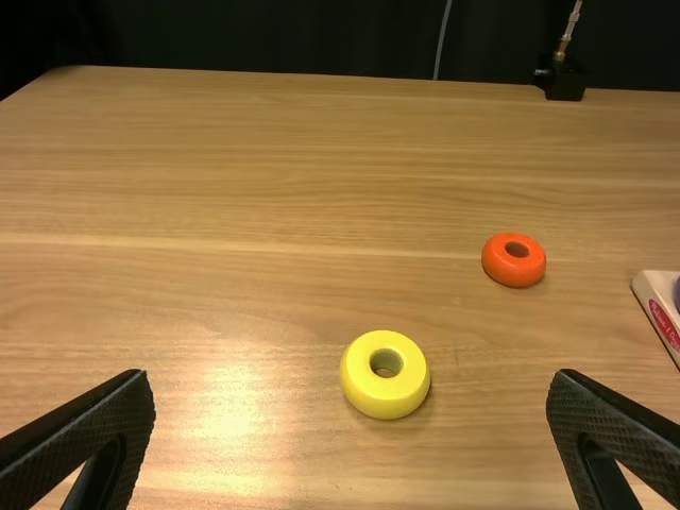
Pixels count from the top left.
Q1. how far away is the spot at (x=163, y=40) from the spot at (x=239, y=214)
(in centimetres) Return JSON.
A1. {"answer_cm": 37.6}

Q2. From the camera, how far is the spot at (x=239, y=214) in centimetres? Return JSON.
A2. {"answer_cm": 34.2}

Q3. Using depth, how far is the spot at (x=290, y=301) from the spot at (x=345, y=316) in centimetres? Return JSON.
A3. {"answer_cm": 3.8}

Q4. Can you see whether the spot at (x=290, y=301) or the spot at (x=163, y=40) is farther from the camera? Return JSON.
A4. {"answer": "spot at (x=163, y=40)"}

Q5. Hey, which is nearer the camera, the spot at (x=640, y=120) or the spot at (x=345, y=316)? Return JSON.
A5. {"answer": "spot at (x=345, y=316)"}

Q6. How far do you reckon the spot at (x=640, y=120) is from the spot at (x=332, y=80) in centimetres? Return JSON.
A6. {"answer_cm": 38.7}

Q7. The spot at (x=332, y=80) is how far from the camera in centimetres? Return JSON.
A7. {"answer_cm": 55.9}

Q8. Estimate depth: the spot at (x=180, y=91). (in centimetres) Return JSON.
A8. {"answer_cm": 51.8}

